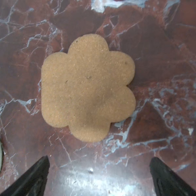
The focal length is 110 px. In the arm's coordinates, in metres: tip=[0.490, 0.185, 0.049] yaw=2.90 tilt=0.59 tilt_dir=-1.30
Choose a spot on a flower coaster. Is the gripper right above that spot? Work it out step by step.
Flower coaster: pixel (88, 89)
Going straight down, the gripper lands at: (106, 145)
Gap right in the image ≈ -0.021 m
Gap up in the image ≈ 0.062 m
Image right, in the arm's axes = (cos(yaw), sin(yaw)) = (cos(2.90), sin(2.90)) = (-0.971, 0.239)
Image up, in the arm's axes = (-sin(yaw), cos(yaw)) = (-0.239, -0.971)
Move = gap right × image right + gap up × image up = -0.021 × (-0.971, 0.239) + 0.062 × (-0.239, -0.971) = (0.006, -0.065) m
New position = tip + move = (0.490, 0.185) + (0.006, -0.065) = (0.496, 0.120) m
Length of the move = √(0.006² + (-0.065)²) = 0.065 m
Lined up (within 0.02 m)? 0.065 ≥ 0.02, so no
